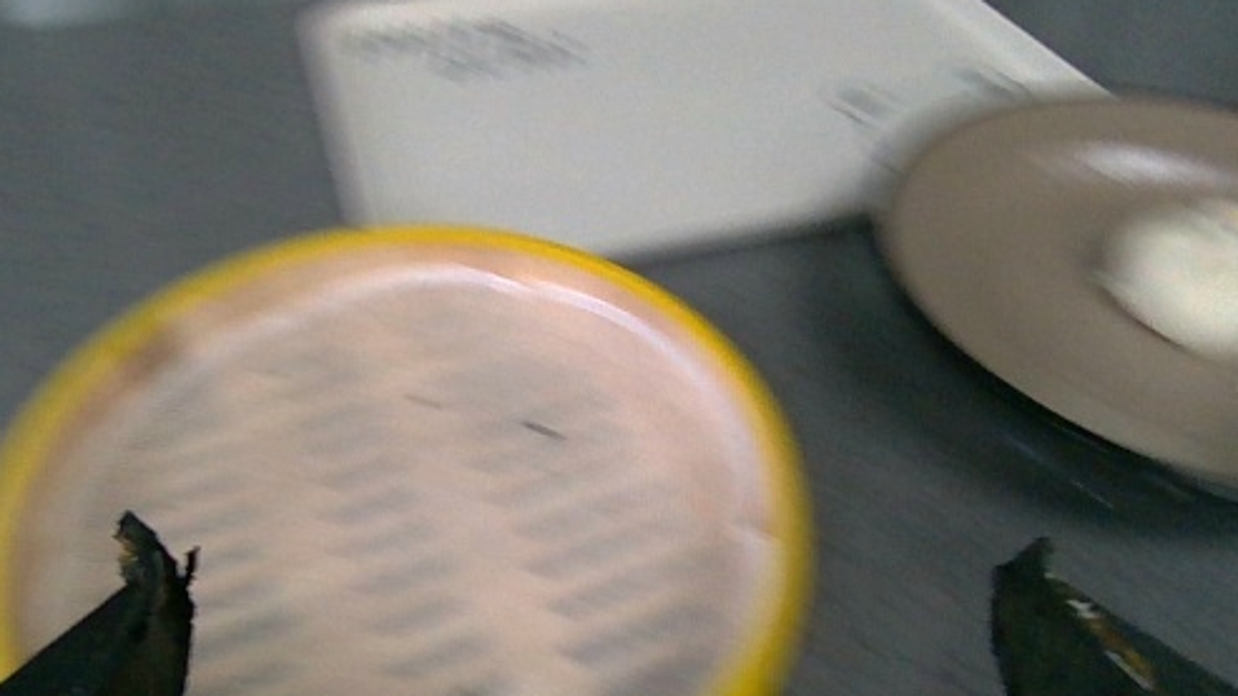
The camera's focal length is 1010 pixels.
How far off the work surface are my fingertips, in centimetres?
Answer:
18.7
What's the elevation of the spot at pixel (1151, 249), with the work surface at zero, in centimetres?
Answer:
4.4
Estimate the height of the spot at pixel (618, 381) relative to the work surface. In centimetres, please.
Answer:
3.7
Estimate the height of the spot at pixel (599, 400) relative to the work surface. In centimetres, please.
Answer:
3.1
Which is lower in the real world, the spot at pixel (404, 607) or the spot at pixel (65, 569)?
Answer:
spot at pixel (404, 607)
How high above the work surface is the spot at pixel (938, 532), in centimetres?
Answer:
0.0
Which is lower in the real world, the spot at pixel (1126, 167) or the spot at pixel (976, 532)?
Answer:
spot at pixel (976, 532)
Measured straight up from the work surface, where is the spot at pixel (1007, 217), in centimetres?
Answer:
4.8
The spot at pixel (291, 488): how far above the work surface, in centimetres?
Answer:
2.8
